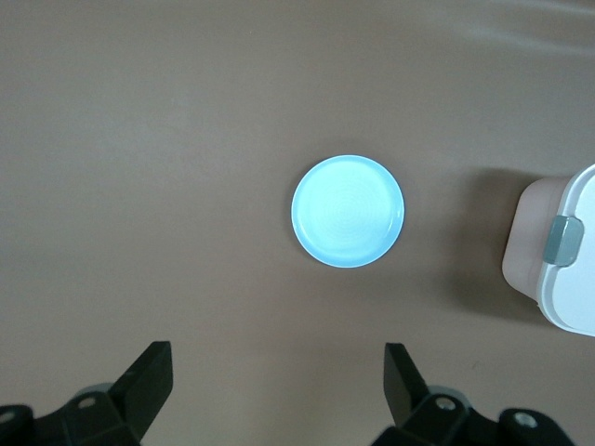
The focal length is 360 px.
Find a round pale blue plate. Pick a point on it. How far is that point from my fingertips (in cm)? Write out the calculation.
Where the fingertips would meet: at (277, 363), depth ≈ 16.4 cm
Round pale blue plate: at (348, 206), depth ≈ 60.4 cm
Forward = object depth - fingertip depth = 60.4 - 16.4 = 44.0 cm
Right of the fingertips ≈ 9.0 cm
Down from the fingertips ≈ -9.6 cm
Distance = sqrt(forward^2 + right^2 + down^2) = sqrt(44.0^2 + 9.0^2 + (-9.6)^2) = 45.9 cm
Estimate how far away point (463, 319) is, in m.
0.639
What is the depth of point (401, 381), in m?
0.123
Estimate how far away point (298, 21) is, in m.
0.568
